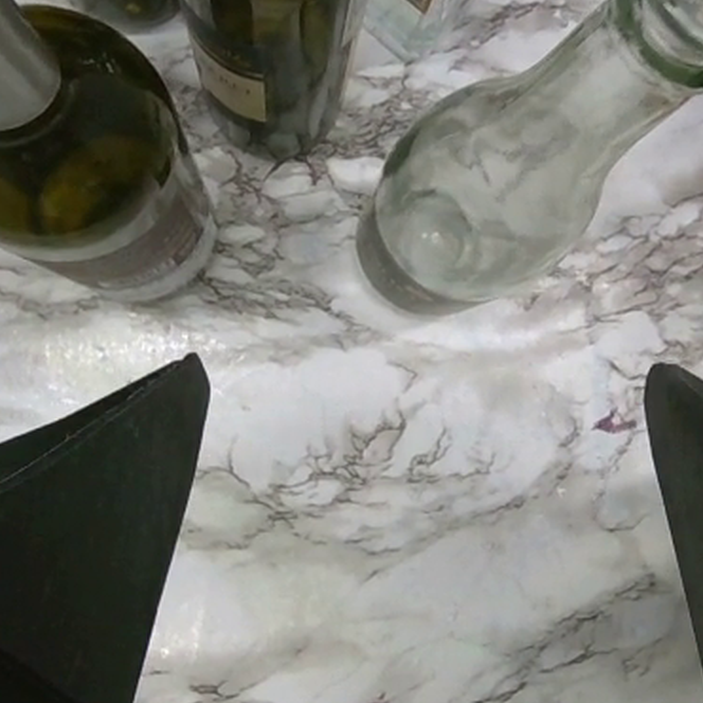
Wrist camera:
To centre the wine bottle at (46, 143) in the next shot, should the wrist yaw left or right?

Left

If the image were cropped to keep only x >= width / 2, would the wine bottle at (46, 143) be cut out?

Yes

